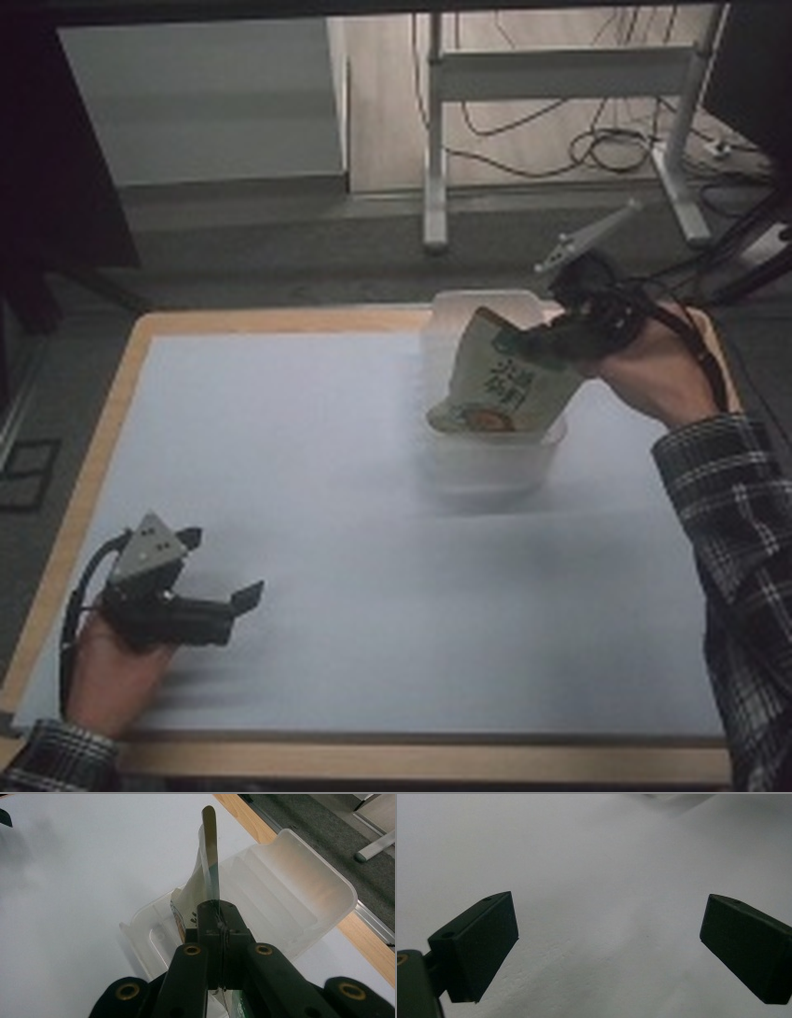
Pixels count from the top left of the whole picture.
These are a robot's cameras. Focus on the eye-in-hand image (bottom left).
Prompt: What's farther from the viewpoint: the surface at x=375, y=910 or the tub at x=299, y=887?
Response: The farther one is the surface at x=375, y=910.

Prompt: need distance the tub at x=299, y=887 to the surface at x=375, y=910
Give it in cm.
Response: Somewhere around 105.6cm.

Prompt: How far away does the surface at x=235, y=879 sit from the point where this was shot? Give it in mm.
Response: It's roughly 274mm from the lens.

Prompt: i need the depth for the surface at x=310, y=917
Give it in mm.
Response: Its depth is about 243mm.

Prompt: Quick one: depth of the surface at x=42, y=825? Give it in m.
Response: About 0.359m from the camera.

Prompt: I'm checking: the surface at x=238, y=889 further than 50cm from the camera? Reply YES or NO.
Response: NO

